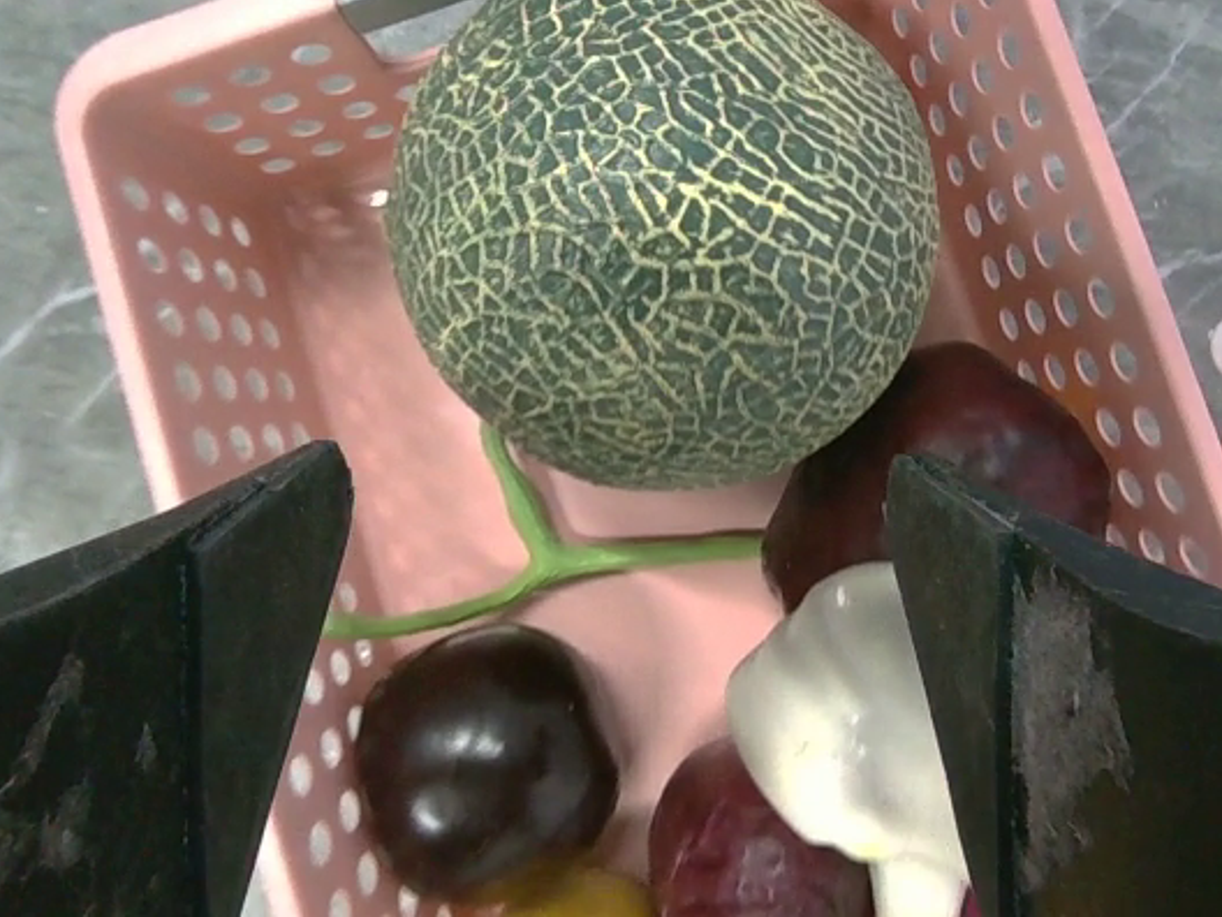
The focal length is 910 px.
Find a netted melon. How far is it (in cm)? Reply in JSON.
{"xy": [663, 209], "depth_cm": 14.9}
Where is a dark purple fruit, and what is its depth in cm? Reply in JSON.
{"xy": [954, 406], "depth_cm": 20.2}
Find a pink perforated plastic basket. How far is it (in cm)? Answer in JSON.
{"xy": [225, 130], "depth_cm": 21.5}
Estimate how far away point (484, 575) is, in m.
0.263
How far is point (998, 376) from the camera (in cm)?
20.7
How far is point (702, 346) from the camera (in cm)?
15.5
